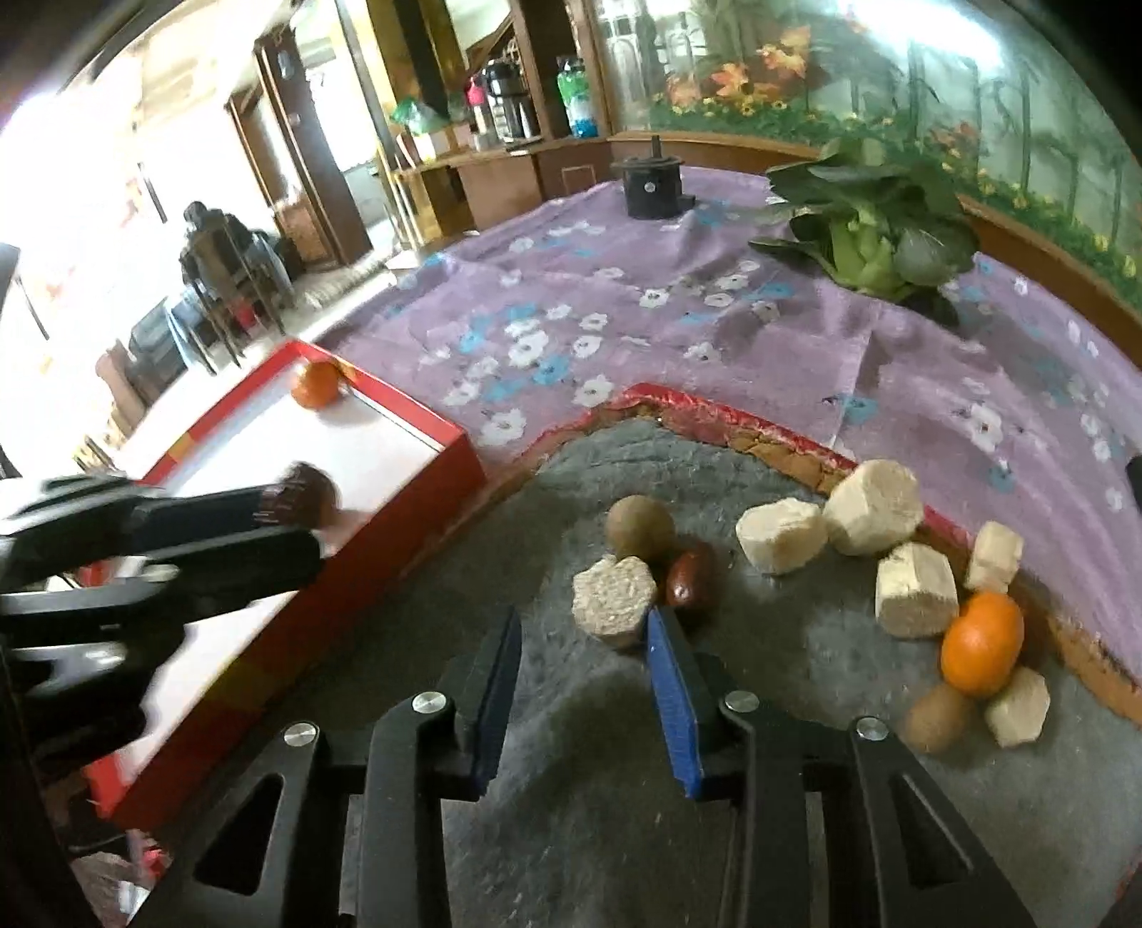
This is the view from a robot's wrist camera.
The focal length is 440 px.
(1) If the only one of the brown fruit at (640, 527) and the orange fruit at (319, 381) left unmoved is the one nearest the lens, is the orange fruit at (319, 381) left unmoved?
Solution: No.
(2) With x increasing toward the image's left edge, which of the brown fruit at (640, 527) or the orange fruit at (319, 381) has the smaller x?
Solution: The brown fruit.
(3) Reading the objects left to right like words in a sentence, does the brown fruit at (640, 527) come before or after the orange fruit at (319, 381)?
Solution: After.
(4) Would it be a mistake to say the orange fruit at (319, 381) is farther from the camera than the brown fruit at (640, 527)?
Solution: No.
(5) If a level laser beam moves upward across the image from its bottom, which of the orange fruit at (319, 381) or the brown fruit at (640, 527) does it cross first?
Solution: The brown fruit.
